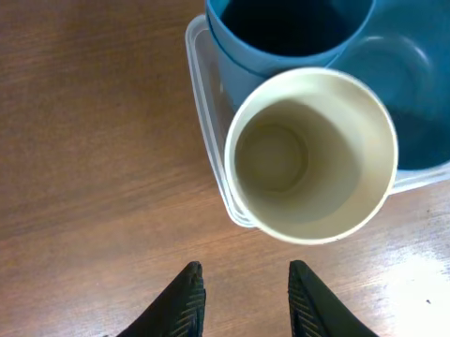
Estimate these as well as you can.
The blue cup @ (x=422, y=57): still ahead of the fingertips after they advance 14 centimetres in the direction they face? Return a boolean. True
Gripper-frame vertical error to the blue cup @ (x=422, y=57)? 3.8 centimetres up.
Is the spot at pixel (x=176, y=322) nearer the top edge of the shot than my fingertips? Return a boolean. False.
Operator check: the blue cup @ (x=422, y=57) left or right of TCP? Right.
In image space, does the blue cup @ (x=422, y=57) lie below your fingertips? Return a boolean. False.
